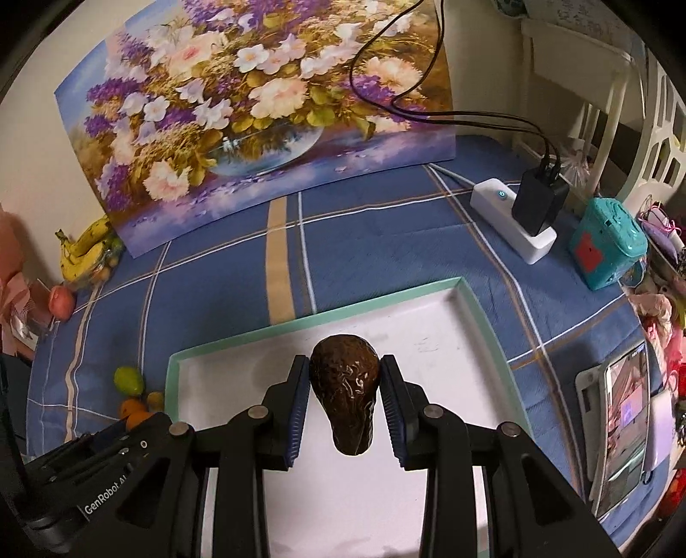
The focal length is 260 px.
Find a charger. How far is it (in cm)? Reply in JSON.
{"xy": [521, 215], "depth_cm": 22.3}
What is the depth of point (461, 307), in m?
0.220
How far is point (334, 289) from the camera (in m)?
0.257
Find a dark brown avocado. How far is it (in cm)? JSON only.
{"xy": [345, 393], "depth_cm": 10.1}
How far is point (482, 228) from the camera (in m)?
0.272
